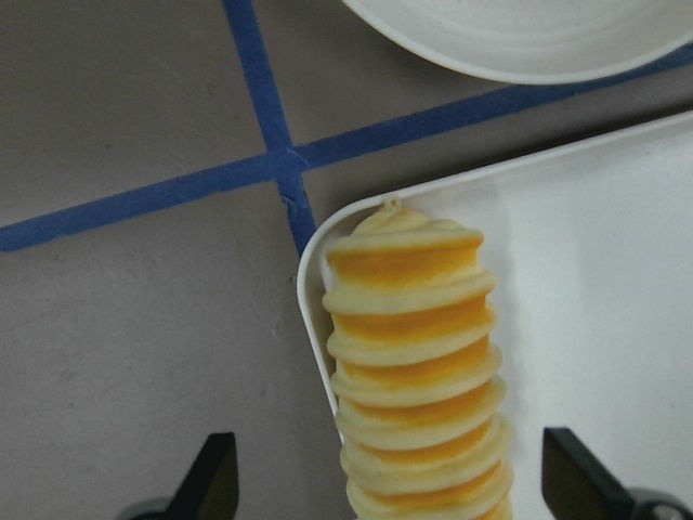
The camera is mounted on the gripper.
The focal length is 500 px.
Tell me the sideways distance I'd have to cover to line up with the plate at pixel column 501, row 40. [centimetres] right: 4
How far ahead along the tool axis is the plate at pixel column 501, row 40 from the TCP (centimetres)? Leave out the unit. 3
image from the wrist: is it up or down to get on the plate at pixel column 501, row 40 up
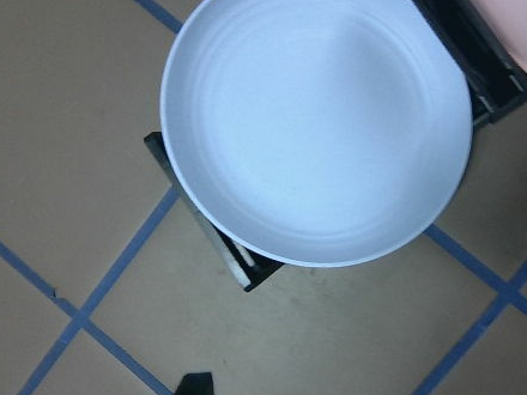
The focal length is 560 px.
Tell me the sideways distance I'd have to cover to line up with the plate at pixel column 316, row 117. [centimetres] left: 3
How far ahead along the tool axis is the plate at pixel column 316, row 117 from the TCP (centimetres)? Leave out the unit. 23
image from the wrist: is it up or down to get on the plate at pixel column 316, row 117 up
